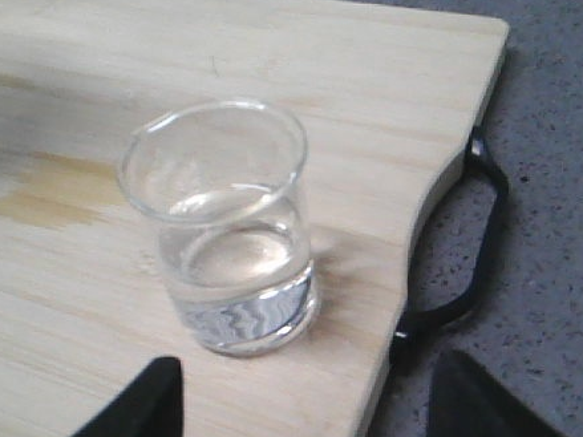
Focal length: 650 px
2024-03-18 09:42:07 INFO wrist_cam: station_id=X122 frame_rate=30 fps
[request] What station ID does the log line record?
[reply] The log line records the station ID as X122.
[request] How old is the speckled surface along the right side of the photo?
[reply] Can't tell from the photo.
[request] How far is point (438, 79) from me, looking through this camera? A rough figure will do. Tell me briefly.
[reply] About 285 mm from the camera.
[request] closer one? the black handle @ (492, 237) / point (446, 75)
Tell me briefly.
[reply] the black handle @ (492, 237)
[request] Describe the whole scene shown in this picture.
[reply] A small clear glass beaker holding some clear liquid stands on a pale wooden board with a black handle on its edge. The board rests on a dark grey speckled surface. Two dark, blurry gripper fingers show at the bottom of the view.
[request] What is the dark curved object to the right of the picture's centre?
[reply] It is a black handle attached to the edge of a wooden board.
